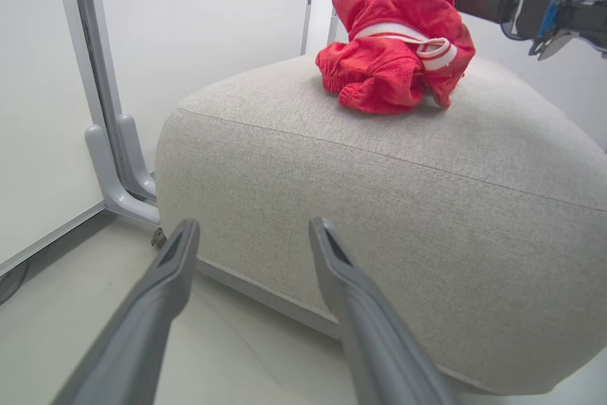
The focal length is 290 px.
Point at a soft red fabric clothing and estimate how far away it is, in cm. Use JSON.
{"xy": [387, 66], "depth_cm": 26.6}
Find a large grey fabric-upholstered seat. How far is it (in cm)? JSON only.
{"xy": [387, 209], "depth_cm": 27.3}
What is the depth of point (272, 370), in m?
0.435
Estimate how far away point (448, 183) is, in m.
0.254
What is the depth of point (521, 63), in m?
0.967
